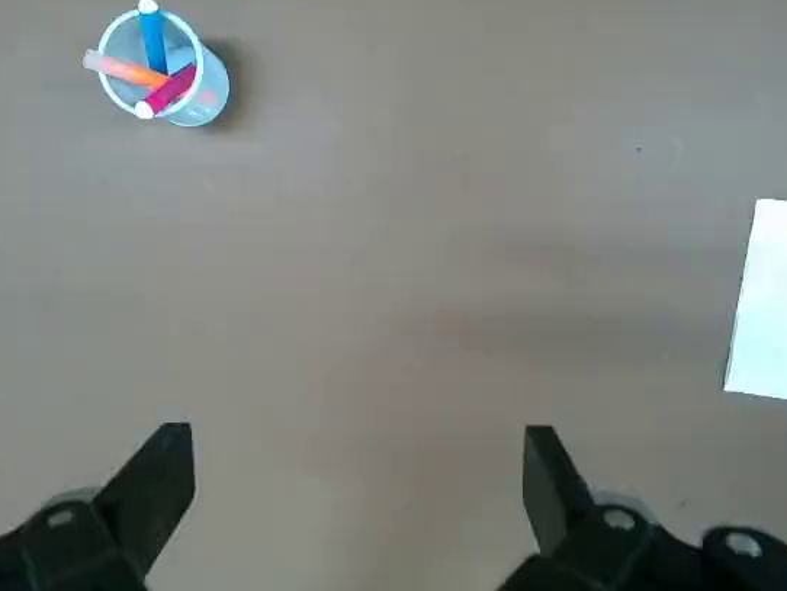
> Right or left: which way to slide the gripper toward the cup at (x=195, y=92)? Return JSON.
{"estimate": "left"}
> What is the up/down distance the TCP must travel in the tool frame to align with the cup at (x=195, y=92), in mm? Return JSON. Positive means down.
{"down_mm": -144}
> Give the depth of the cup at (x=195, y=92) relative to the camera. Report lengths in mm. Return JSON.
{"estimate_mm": 484}
